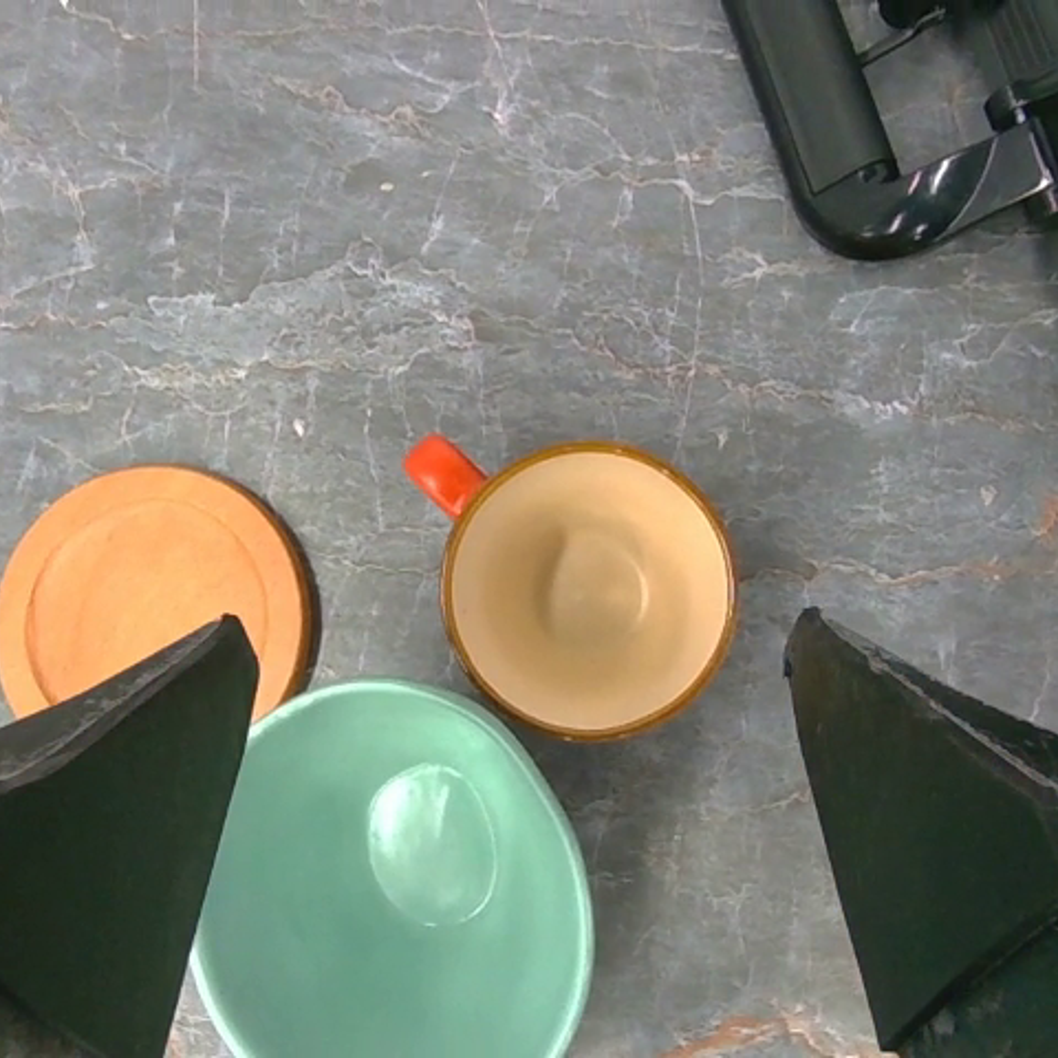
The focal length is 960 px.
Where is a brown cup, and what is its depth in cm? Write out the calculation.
Position in the image: (589, 567)
Opposite edges: (552, 448), (624, 734)
Size in the image = √((624 - 552)² + (734 - 448)²) = 295 px
True size ≈ 6.4 cm
Depth = focal length × true size / size in the image = 960 × 6.4 / 295 = 20.8 cm
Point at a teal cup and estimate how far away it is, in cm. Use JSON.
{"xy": [393, 931], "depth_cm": 25.1}
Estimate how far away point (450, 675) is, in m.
0.26
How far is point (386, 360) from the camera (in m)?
0.27
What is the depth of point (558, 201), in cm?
27.3
